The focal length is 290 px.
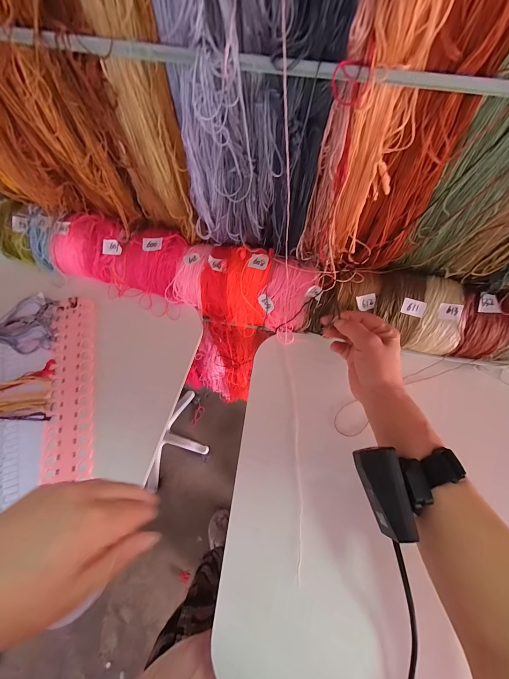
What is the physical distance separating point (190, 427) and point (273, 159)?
1.170 meters

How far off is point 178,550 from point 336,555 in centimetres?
109.0

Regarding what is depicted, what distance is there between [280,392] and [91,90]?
0.355 metres

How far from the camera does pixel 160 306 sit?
412mm

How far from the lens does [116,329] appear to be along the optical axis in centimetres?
39.9

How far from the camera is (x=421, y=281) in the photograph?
1.123 ft

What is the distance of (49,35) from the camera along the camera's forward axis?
0.220 meters

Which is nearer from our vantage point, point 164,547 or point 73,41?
point 73,41

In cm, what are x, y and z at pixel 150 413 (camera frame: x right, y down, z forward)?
(-13.0, 9.3, 35.6)

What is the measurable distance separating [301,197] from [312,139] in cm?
5.2

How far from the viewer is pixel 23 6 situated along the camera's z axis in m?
0.212

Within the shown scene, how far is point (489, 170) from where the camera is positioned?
0.761 feet

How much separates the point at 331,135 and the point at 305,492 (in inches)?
14.03

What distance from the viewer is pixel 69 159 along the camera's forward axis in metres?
0.310

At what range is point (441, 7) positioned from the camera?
0.546ft

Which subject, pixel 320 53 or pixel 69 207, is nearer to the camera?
pixel 320 53

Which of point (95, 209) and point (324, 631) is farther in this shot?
point (95, 209)

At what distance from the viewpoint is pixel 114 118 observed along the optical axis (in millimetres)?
267

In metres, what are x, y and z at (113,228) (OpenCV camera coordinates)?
(-0.186, -0.147, 0.378)

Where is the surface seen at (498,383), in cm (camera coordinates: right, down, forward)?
(61.0, 10.9, 71.1)

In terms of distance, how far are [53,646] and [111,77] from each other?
148.3 cm

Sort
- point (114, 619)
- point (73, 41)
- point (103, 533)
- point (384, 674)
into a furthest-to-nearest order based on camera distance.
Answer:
point (114, 619)
point (384, 674)
point (73, 41)
point (103, 533)

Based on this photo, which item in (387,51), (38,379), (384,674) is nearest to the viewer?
(387,51)
